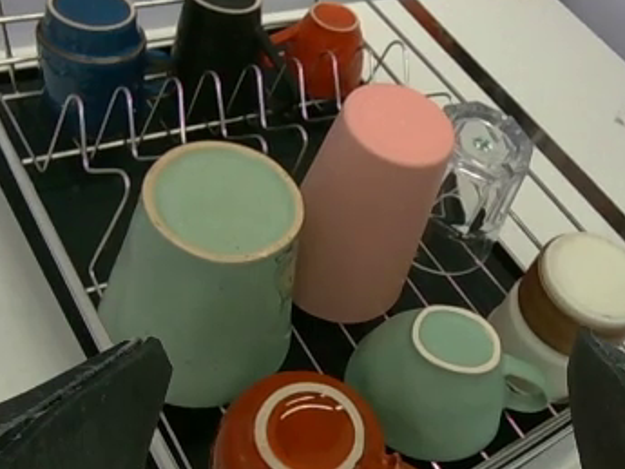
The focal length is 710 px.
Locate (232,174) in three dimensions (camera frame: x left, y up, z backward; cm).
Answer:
(3.7, 2.8, -34.1)

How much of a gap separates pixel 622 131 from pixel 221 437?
59.6cm

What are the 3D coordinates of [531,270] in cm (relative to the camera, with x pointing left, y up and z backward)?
(-12.6, -2.1, -39.4)

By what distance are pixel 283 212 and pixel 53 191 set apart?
0.728ft

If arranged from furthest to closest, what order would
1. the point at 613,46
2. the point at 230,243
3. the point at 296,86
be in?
the point at 613,46 > the point at 296,86 > the point at 230,243

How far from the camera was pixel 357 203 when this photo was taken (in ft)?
1.199

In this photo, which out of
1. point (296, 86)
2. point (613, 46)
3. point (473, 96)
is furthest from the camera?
point (613, 46)

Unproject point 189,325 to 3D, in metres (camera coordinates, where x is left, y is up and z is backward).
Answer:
(0.056, -0.042, -0.333)

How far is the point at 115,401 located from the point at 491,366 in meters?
0.261

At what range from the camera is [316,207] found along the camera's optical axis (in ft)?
1.263

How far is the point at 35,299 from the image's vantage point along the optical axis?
0.468 meters

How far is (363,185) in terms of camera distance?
14.04 inches

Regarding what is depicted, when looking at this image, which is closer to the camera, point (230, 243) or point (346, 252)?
point (230, 243)

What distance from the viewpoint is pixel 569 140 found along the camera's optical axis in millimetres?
704

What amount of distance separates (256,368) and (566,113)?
1.675 ft

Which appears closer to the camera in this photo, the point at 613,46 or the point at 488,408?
the point at 488,408

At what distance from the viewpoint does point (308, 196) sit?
389 millimetres

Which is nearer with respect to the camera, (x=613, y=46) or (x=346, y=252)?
(x=346, y=252)

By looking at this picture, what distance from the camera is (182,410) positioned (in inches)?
15.23

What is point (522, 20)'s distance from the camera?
33.04 inches

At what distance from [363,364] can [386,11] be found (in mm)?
501

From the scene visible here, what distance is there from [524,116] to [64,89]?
0.300 meters

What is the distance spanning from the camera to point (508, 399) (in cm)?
39.3
